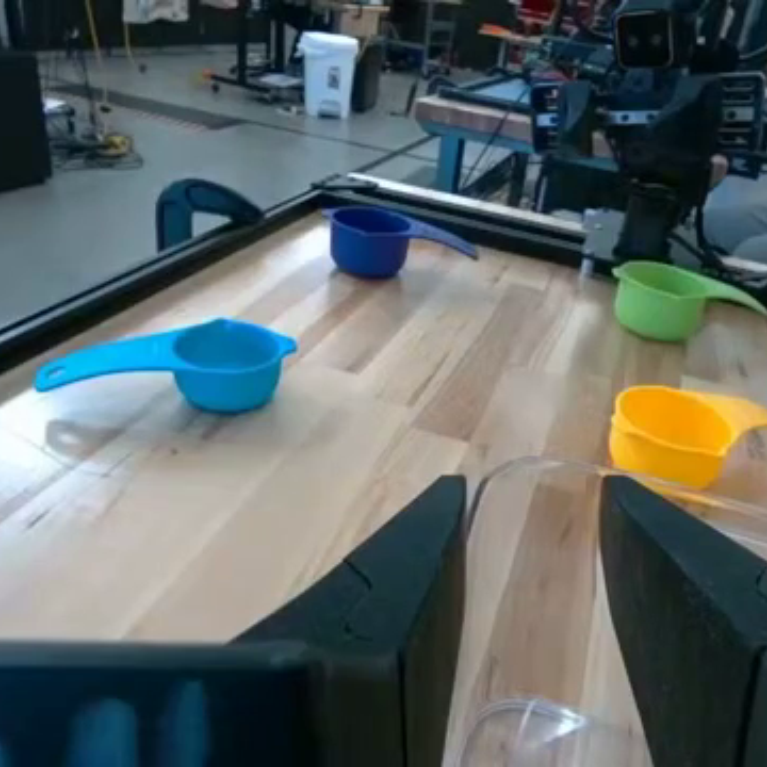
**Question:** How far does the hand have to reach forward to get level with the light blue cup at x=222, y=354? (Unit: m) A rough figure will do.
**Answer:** 0.31 meters

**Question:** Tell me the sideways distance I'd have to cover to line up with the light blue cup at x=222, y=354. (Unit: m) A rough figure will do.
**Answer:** left by 0.17 meters

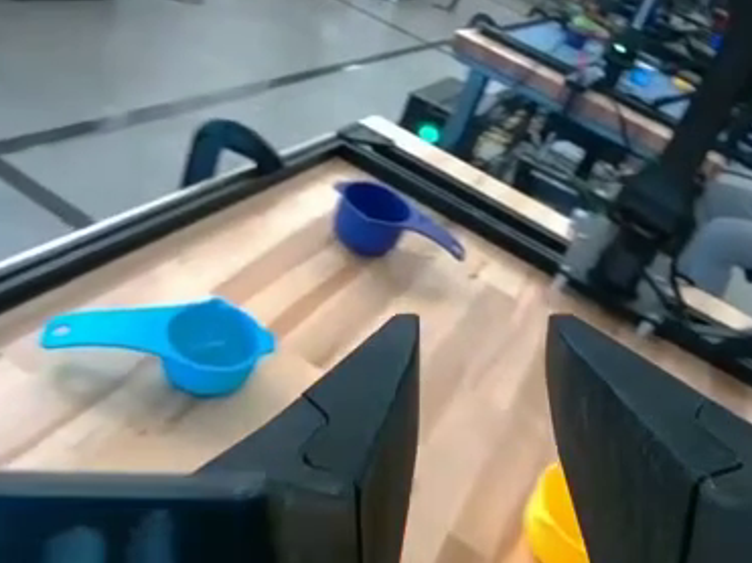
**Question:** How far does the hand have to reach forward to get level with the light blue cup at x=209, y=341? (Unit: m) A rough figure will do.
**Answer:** 0.30 meters

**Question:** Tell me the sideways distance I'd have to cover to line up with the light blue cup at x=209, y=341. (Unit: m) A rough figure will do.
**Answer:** left by 0.16 meters

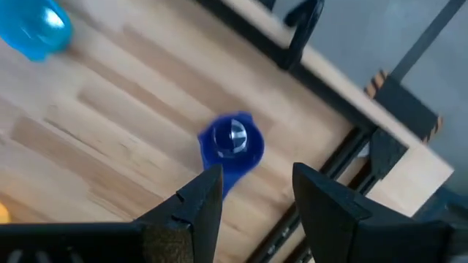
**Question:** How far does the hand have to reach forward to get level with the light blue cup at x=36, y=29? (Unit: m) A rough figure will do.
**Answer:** 0.18 meters

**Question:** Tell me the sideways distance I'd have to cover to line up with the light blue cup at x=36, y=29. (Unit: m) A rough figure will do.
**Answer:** left by 0.23 meters

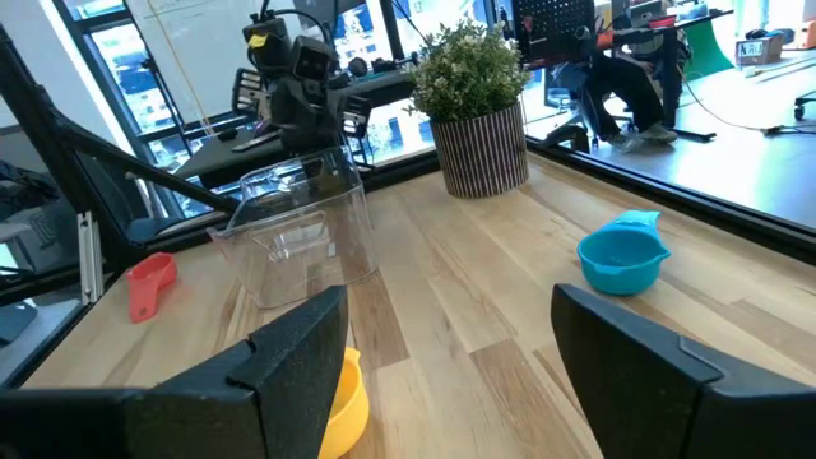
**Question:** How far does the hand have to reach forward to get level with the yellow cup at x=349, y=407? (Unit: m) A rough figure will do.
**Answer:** 0.11 meters

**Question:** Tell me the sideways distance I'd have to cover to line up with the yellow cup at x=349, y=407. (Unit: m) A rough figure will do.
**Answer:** left by 0.05 meters

